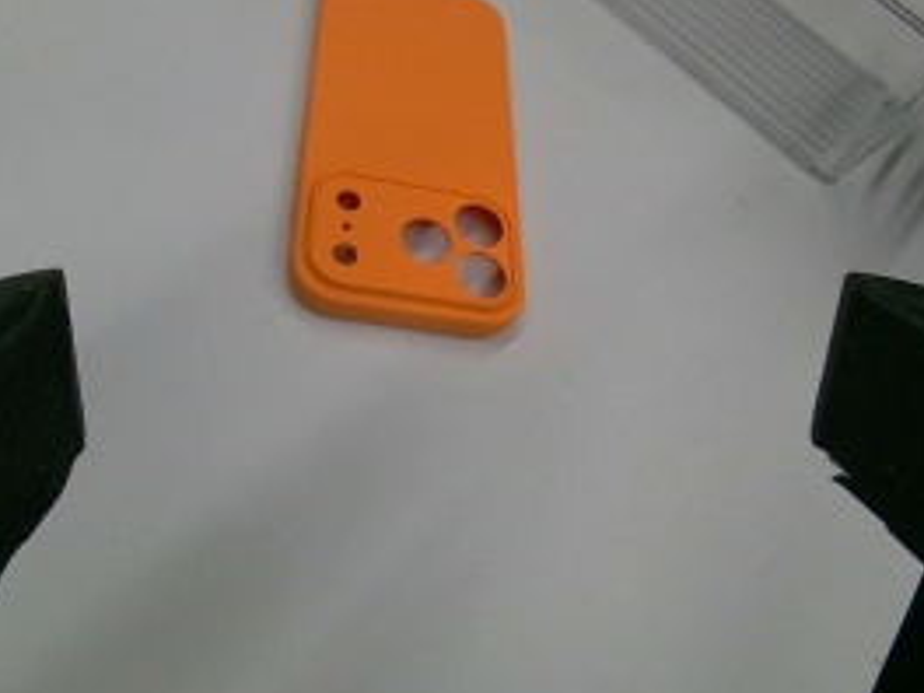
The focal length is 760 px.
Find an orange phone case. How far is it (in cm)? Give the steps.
Position in the image: (407, 232)
Edges: (306, 143), (512, 160)
Span in the image = √((512 − 306)² + (160 − 143)²) = 207 px
Physical span ≈ 7.3 cm
Distance from the camera = focal length × physical span / span in the image = 760 × 7.3 / 207 = 26.8 cm
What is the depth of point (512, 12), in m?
0.331
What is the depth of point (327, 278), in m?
0.225
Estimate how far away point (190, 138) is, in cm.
25.3
